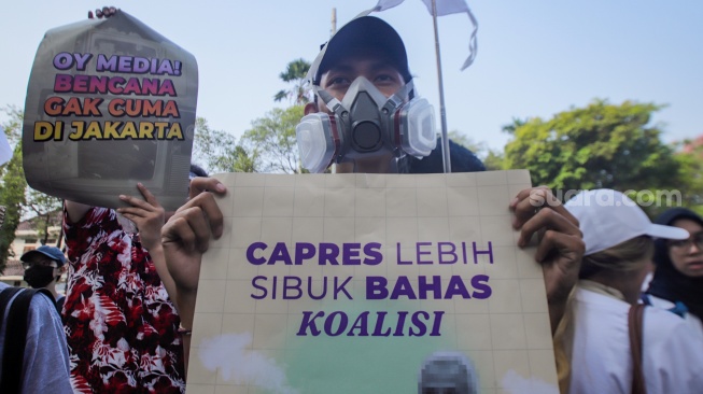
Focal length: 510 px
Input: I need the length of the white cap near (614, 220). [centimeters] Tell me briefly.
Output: The overall length of the white cap near (614, 220) works out to 24.3 centimetres.
